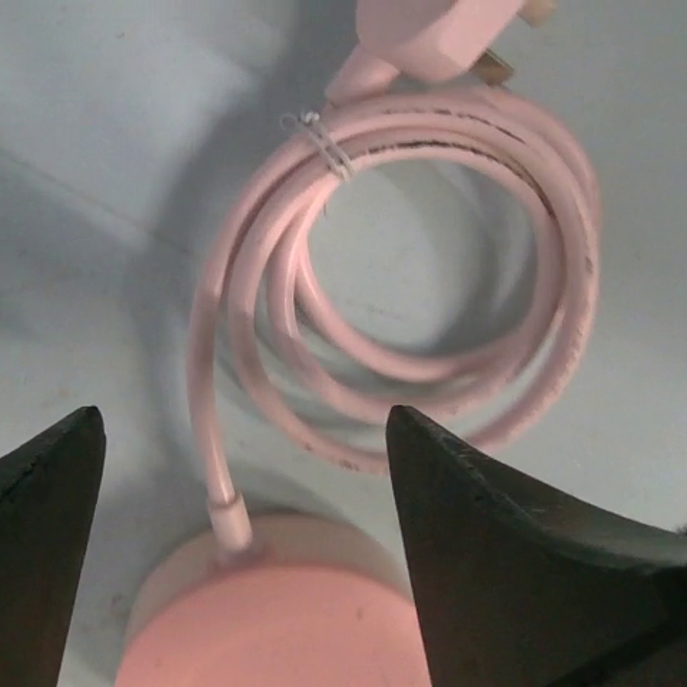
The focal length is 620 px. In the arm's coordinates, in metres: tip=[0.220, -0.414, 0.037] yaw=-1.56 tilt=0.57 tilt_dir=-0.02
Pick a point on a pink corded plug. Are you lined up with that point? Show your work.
Pink corded plug: pixel (475, 128)
Spot straight below the gripper: (244, 390)
Gap right in the picture ≈ 0.051 m
Gap up in the picture ≈ 0.066 m
Picture right, in the arm's axes = (cos(yaw), sin(yaw)) = (cos(-1.56), sin(-1.56)) = (0.011, -1.000)
Picture up, in the arm's axes = (-sin(yaw), cos(yaw)) = (1.000, 0.011)
Move = gap right × picture right + gap up × picture up = 0.051 × (0.011, -1.000) + 0.066 × (1.000, 0.011) = (0.067, -0.050) m
New position = tip + move = (0.220, -0.414) + (0.067, -0.050) = (0.287, -0.464) m
Distance to move = √(0.067² + (-0.050)²) = 0.084 m
Lined up (within 0.02 m)? 0.084 ≥ 0.02, so no
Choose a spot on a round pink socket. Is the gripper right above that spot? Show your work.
Round pink socket: pixel (298, 619)
Spot straight below the gripper: (244, 390)
Gap right in the picture ≈ 0.014 m
Gap up in the picture ≈ -0.062 m
Picture right, in the arm's axes = (cos(yaw), sin(yaw)) = (cos(-1.56), sin(-1.56)) = (0.011, -1.000)
Picture up, in the arm's axes = (-sin(yaw), cos(yaw)) = (1.000, 0.011)
Move = gap right × picture right + gap up × picture up = 0.014 × (0.011, -1.000) + (-0.062) × (1.000, 0.011) = (-0.062, -0.015) m
New position = tip + move = (0.220, -0.414) + (-0.062, -0.015) = (0.158, -0.429) m
Distance to move = √((-0.062)² + (-0.015)²) = 0.064 m
Lined up (within 0.02 m)? 0.064 ≥ 0.02, so no
